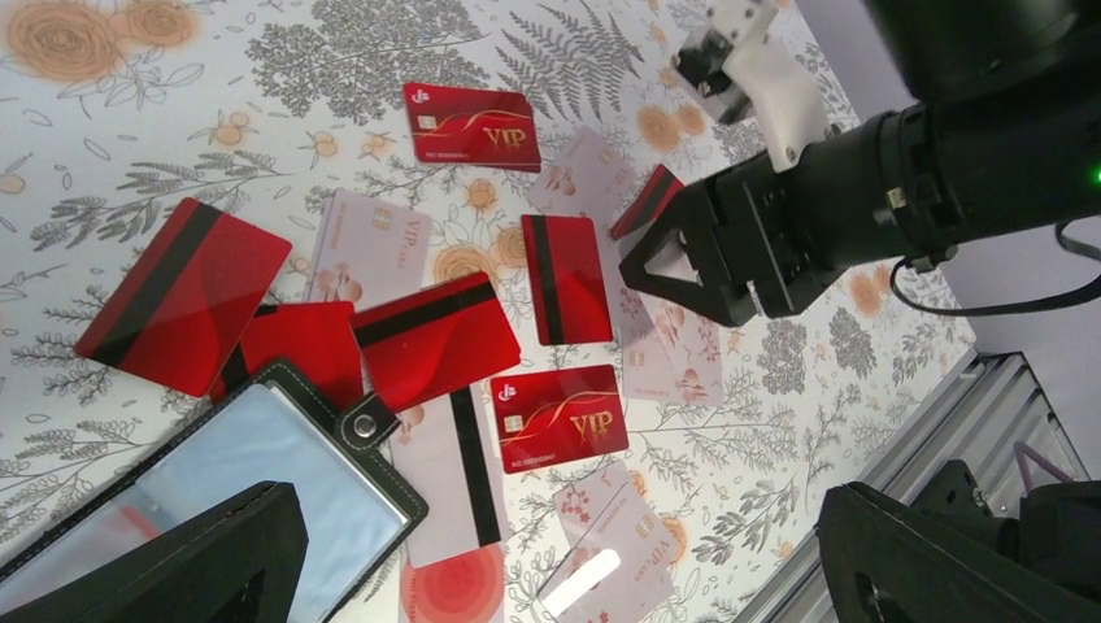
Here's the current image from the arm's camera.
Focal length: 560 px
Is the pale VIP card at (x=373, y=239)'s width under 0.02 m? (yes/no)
No
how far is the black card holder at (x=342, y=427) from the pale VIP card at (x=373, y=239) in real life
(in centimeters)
11.0 cm
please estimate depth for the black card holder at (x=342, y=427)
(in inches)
9.5 in
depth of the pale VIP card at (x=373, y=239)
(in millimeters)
306 mm
